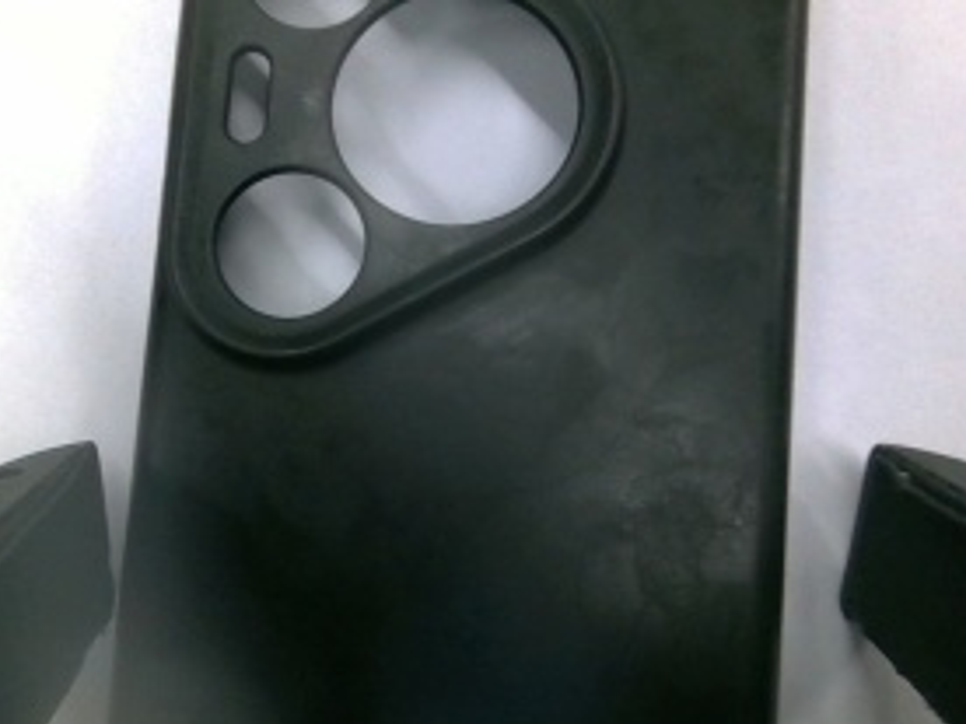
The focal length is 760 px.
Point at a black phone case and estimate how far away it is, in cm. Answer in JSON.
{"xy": [470, 473], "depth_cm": 9.0}
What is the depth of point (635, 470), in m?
0.089
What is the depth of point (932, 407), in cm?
9.8
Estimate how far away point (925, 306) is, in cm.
9.8
